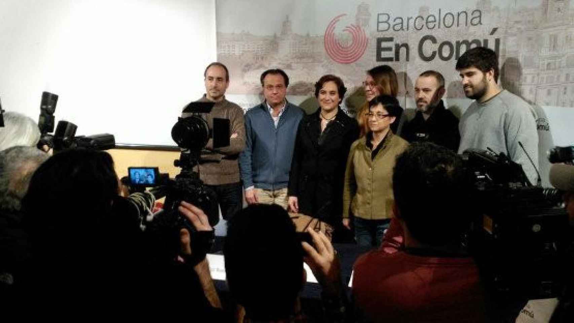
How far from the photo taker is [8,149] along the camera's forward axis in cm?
172

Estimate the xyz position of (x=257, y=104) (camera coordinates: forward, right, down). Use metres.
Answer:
(4.30, -0.22, -0.42)

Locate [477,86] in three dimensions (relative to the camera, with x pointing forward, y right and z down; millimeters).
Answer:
(3154, 1037, -405)

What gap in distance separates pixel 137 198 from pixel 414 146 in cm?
88

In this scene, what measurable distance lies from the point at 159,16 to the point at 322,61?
1.33m

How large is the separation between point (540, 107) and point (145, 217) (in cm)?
260

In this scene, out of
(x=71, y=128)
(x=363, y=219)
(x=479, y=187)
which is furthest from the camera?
(x=363, y=219)

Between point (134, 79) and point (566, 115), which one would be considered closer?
point (566, 115)

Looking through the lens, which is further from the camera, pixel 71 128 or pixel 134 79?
pixel 134 79

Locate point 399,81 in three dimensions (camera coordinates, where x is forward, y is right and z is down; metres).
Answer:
(3.83, 0.75, -0.53)

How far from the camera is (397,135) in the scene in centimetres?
359

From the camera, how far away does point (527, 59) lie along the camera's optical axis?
345cm

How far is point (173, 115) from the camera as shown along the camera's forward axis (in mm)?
4527

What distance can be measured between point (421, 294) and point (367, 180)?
79.5 inches

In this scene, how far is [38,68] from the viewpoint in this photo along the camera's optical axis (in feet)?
15.9

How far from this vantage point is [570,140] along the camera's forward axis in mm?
3336

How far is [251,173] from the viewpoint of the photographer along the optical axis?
3900 mm

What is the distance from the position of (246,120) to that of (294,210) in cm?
70

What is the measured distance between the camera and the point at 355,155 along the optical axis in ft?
10.9

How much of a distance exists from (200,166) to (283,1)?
4.36 feet

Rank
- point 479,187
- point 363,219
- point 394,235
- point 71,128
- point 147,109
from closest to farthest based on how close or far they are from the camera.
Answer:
point 479,187 < point 394,235 < point 71,128 < point 363,219 < point 147,109

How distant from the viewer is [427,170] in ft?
4.09

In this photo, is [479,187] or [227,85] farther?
[227,85]
